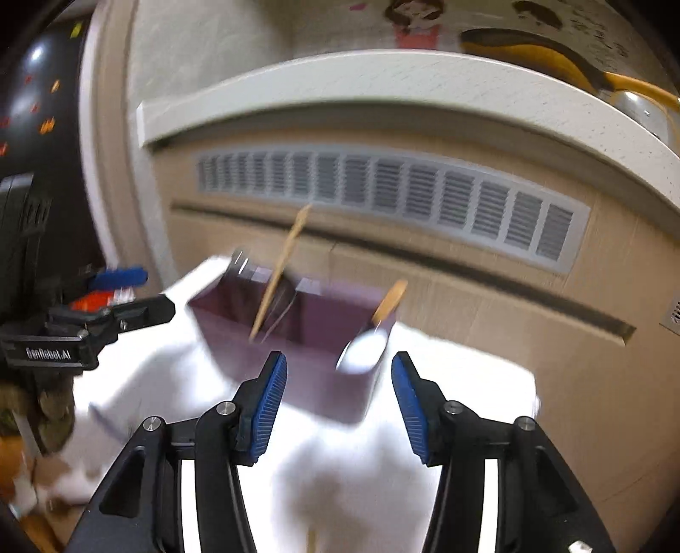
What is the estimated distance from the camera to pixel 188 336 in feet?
1.037

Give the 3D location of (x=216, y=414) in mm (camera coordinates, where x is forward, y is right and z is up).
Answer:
(71, -39, -40)

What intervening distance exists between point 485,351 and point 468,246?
0.149 metres

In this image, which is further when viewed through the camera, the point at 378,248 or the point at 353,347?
the point at 378,248

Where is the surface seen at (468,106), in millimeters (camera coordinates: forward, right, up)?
(170, 116, 162)

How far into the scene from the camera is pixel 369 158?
264 millimetres

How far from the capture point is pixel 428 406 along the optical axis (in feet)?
0.273

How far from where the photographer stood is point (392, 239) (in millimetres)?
306

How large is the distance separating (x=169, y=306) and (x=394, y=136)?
25.8cm

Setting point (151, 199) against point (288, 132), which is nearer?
point (288, 132)

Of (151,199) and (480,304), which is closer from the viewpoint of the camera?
(480,304)

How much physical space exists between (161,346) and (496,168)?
0.459 meters

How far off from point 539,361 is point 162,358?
0.508 metres

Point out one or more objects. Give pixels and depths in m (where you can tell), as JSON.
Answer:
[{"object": "white table", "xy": [459, 378], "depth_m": 0.271}, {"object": "grey vent grille", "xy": [382, 191], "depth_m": 0.278}, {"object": "wooden-handled spoon", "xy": [388, 302], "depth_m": 0.223}, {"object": "wooden chopstick", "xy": [281, 268]}, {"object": "purple utensil box", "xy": [305, 369], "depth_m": 0.197}]

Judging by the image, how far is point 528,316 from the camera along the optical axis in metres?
0.256

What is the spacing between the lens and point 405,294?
333 mm

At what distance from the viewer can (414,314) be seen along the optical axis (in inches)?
13.37

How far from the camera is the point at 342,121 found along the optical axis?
0.254 meters
